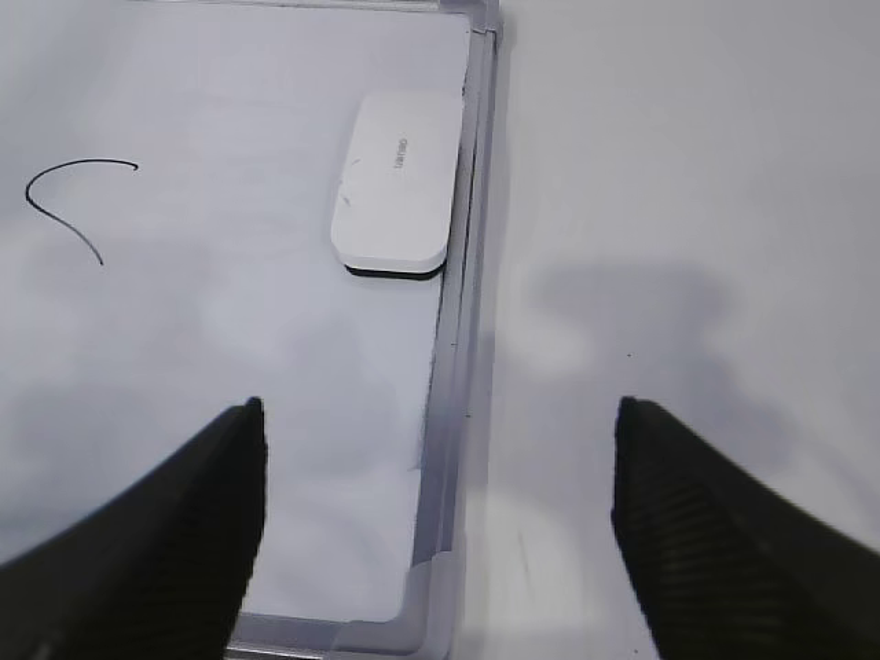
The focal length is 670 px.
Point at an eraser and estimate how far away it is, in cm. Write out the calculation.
Pixel: (396, 183)
Edge pixels: (342, 173), (454, 185)
Apparent size = sqrt((454 - 342)^2 + (185 - 173)^2) = 113 px
True size ≈ 6.1 cm
Depth = focal length * true size / apparent size = 670 * 6.1 / 113 = 36.2 cm
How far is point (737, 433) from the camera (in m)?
0.33
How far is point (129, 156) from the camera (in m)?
0.42
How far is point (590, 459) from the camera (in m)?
0.32
